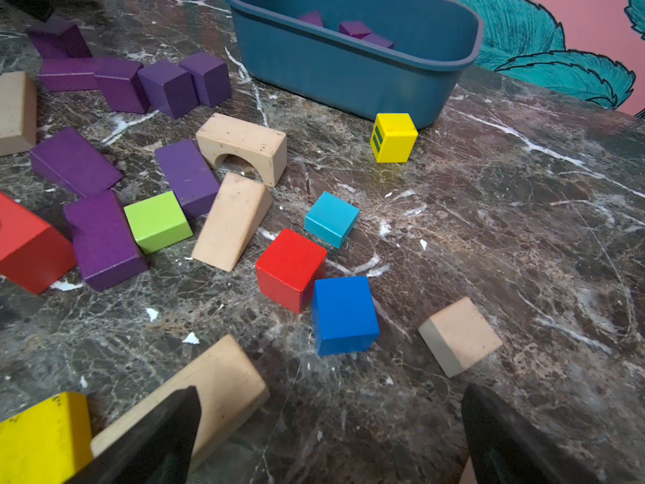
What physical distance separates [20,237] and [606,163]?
481 millimetres

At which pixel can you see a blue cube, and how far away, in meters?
(342,314), 0.134 meters

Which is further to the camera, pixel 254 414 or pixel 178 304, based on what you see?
pixel 178 304

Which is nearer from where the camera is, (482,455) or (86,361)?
(482,455)

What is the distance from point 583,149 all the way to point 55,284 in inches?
18.68

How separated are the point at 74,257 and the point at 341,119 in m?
0.239

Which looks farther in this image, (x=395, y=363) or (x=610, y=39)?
(x=610, y=39)

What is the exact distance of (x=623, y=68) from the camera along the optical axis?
13.90 inches

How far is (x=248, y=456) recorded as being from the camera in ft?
0.407

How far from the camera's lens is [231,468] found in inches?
4.77

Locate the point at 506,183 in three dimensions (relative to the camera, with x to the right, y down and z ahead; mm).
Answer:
(170, -50, 249)

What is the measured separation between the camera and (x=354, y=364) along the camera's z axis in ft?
0.493

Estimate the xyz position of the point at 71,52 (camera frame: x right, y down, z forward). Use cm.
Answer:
(-24.5, -17.2, 27.3)

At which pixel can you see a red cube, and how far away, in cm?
(289, 268), 14.5 cm

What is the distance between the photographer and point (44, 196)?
0.195 meters

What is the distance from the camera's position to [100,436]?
10.1cm

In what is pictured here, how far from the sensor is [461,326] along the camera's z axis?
14.8 cm

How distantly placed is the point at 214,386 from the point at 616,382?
0.744ft

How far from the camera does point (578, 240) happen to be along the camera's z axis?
21.9 centimetres
